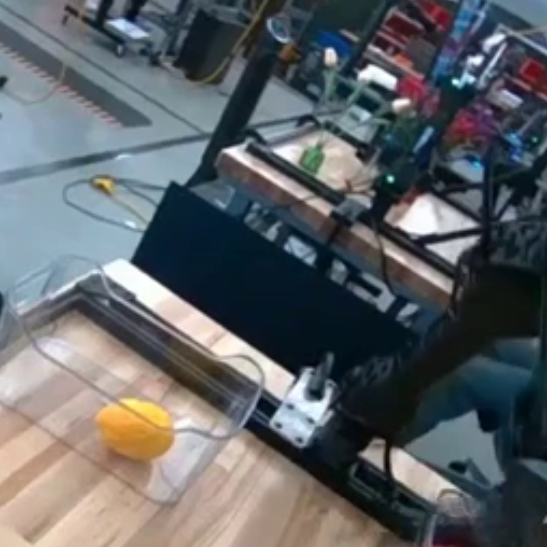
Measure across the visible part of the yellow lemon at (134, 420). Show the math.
Real span ~ 6.0 cm
Edges: (134, 399), (134, 459)
Apparent span = 459 - 399 = 60 px
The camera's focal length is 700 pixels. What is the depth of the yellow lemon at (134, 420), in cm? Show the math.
Distance from the camera = focal length * real span / apparent span = 700 * 6.0 / 60 = 70.0 cm
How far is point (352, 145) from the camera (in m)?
2.465
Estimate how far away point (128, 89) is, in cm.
501.3
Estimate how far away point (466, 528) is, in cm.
78.0
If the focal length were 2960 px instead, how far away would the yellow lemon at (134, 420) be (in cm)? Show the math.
Distance from the camera = focal length * real span / apparent span = 2960 * 6.0 / 60 = 296.0 cm
